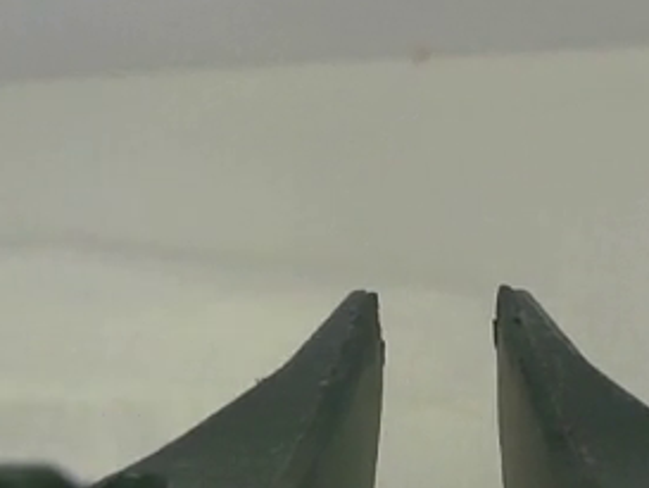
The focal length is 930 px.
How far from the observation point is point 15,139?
0.54 meters

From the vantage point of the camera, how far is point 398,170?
475 mm

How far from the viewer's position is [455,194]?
461mm

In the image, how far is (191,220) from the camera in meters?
0.49

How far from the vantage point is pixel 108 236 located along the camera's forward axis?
496 mm

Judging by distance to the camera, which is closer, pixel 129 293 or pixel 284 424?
pixel 284 424

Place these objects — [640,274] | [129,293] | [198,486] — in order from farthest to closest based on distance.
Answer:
[129,293]
[640,274]
[198,486]

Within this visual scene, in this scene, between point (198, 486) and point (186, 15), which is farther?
point (186, 15)

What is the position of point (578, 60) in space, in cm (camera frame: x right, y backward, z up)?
(13.6, -48.1, 9.8)

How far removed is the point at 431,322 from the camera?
0.43 meters

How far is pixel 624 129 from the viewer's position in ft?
1.49

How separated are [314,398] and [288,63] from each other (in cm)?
43.9

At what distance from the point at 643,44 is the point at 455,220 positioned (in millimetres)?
144

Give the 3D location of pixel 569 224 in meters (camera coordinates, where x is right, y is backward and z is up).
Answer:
(0.119, -0.439, 0.009)

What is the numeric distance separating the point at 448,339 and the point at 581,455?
0.35m

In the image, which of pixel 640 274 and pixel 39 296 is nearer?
pixel 640 274

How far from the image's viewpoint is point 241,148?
0.50m

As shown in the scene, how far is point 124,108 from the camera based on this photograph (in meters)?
0.53

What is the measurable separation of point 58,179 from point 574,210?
0.904ft

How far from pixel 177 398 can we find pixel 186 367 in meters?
0.01

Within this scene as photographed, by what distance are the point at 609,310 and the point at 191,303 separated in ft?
0.66

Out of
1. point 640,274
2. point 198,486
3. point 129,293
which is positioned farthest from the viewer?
point 129,293

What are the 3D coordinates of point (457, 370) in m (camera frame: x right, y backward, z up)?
(0.061, -0.420, -0.057)
